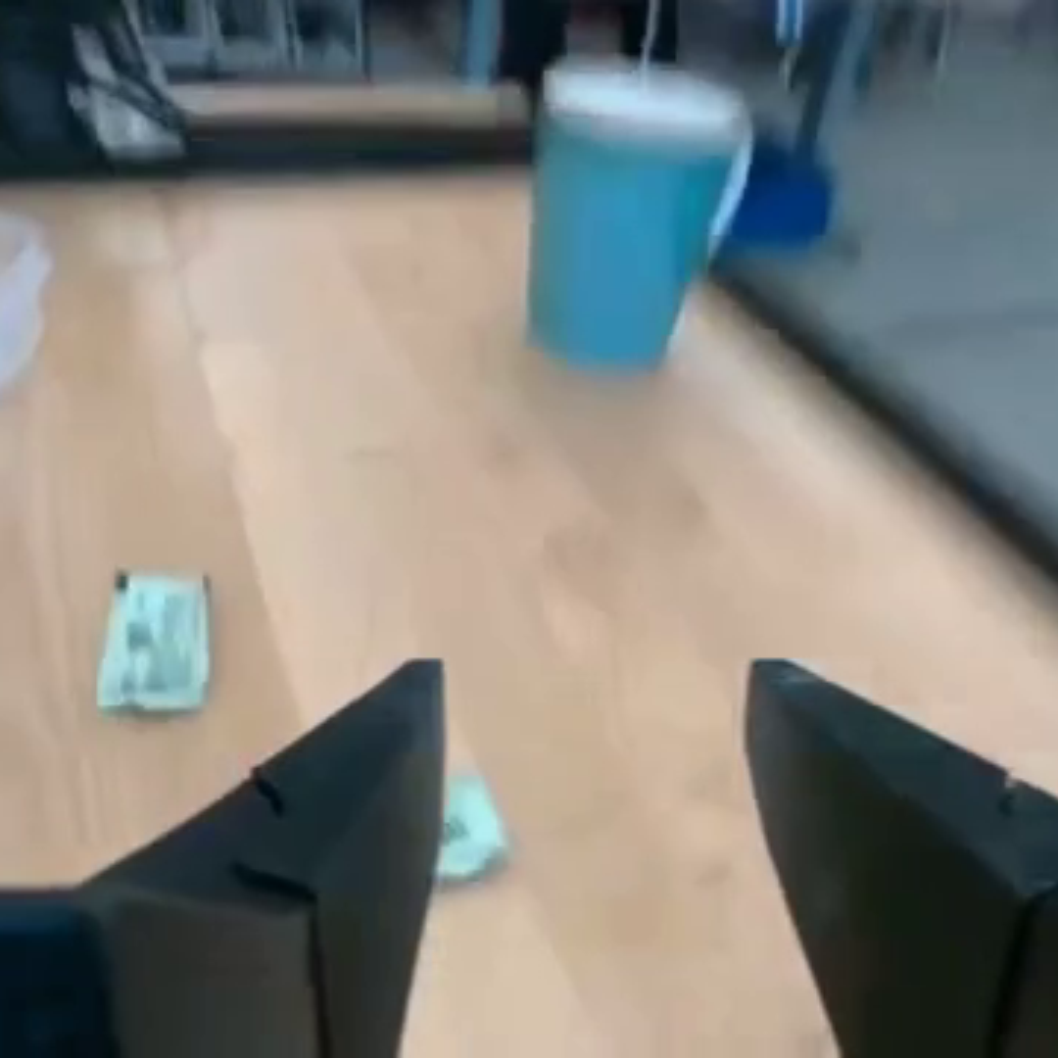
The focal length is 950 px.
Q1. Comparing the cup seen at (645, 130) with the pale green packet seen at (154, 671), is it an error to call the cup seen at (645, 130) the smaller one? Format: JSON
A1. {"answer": "yes"}

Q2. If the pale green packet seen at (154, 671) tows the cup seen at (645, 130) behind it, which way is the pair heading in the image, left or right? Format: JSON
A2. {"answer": "left"}

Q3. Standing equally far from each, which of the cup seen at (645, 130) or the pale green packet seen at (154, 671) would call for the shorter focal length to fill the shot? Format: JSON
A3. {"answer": "the cup"}

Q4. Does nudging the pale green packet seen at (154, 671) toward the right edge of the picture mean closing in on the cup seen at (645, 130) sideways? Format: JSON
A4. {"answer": "yes"}

